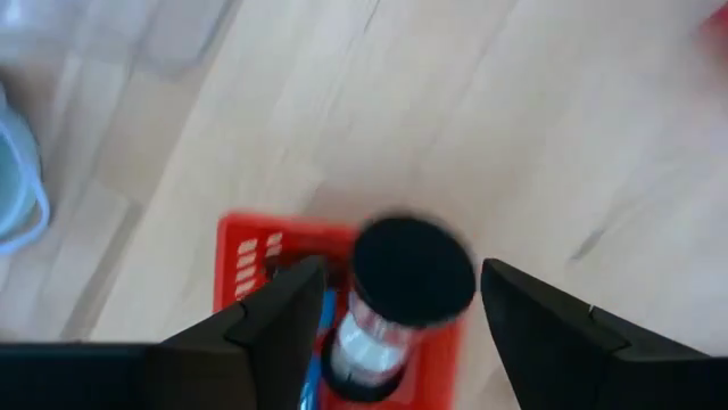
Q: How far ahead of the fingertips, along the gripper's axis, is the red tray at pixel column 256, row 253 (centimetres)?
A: Estimated 7 centimetres.
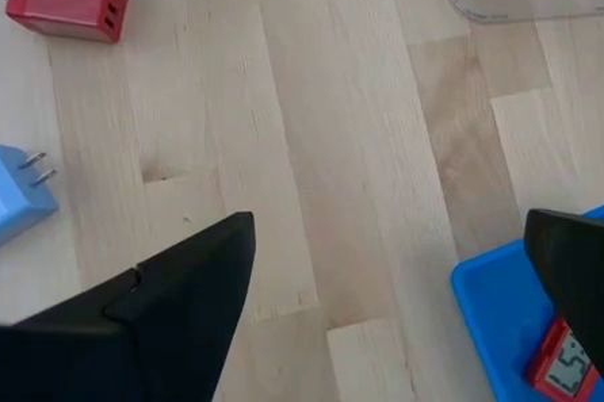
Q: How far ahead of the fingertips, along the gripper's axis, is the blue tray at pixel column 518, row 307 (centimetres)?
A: Estimated 13 centimetres.
